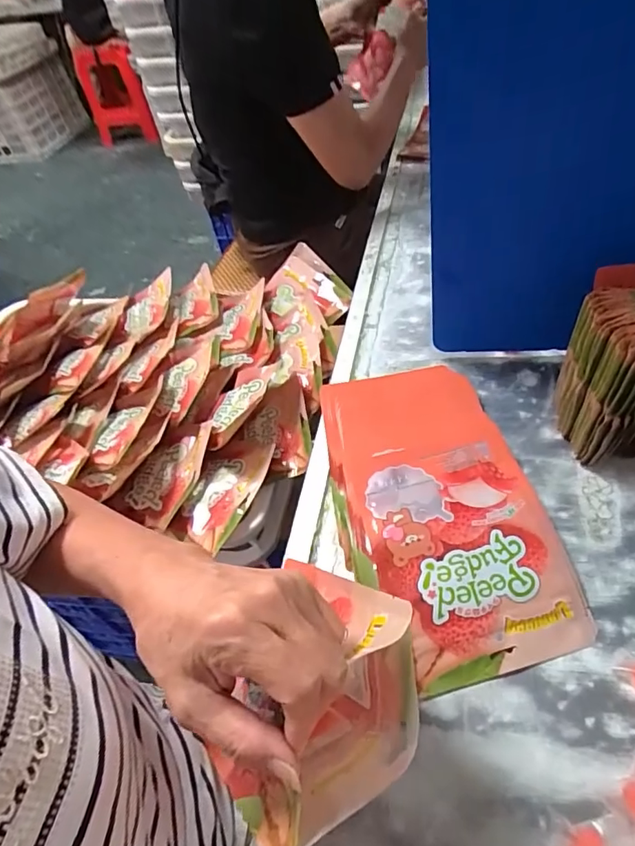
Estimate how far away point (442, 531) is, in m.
0.47
